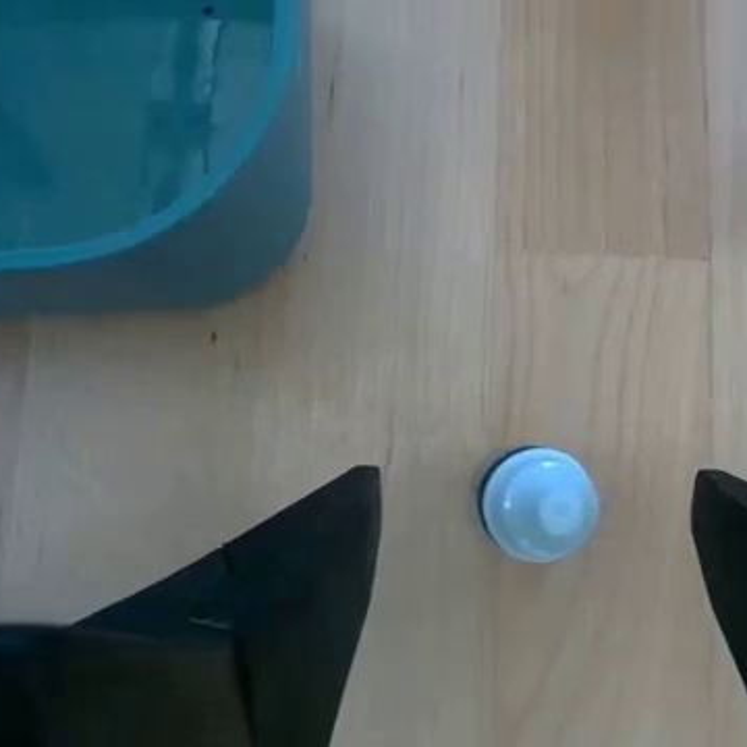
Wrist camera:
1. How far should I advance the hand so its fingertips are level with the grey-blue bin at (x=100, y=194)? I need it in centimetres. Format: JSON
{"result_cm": 5}
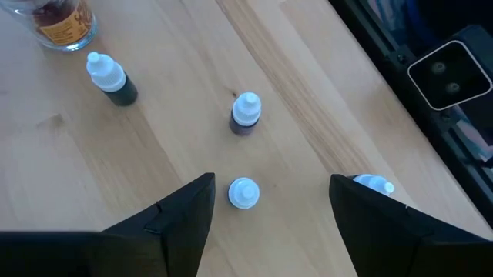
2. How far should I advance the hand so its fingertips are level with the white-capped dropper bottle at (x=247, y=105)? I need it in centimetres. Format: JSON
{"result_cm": 4}
